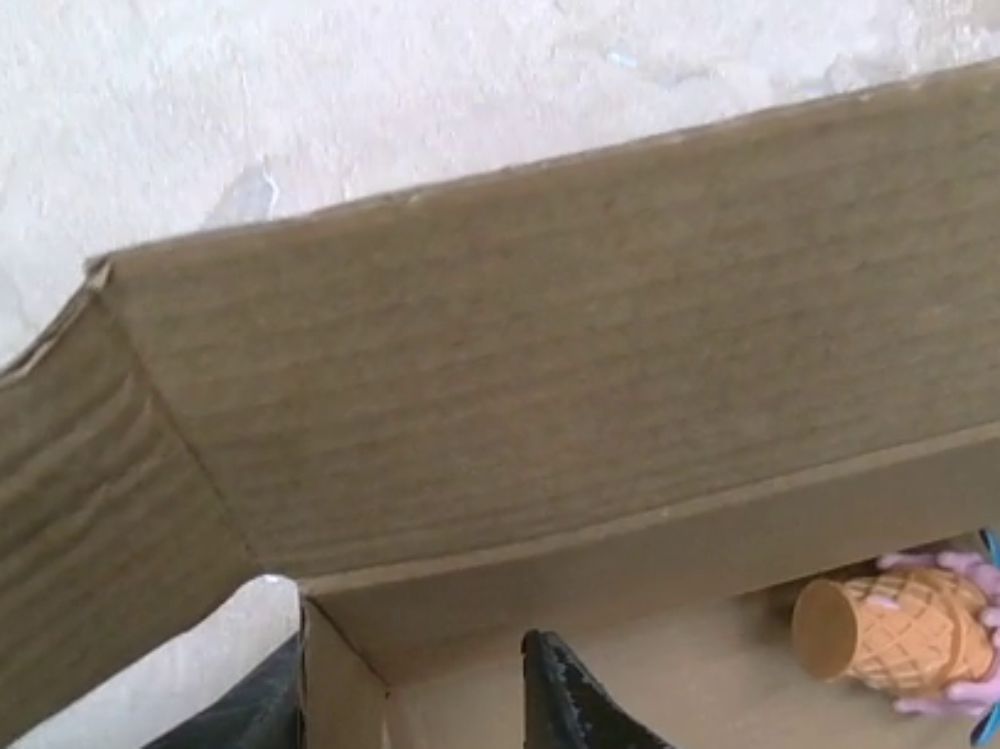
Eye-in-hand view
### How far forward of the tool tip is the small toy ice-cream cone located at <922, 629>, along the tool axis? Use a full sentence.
Along the gripper's pointing direction, the small toy ice-cream cone located at <922, 629> lies ahead of the fingertips by 3.9 centimeters.

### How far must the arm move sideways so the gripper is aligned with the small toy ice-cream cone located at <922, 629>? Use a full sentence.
Taken left-right from the claw, the small toy ice-cream cone located at <922, 629> is located 10.7 centimeters to the right.

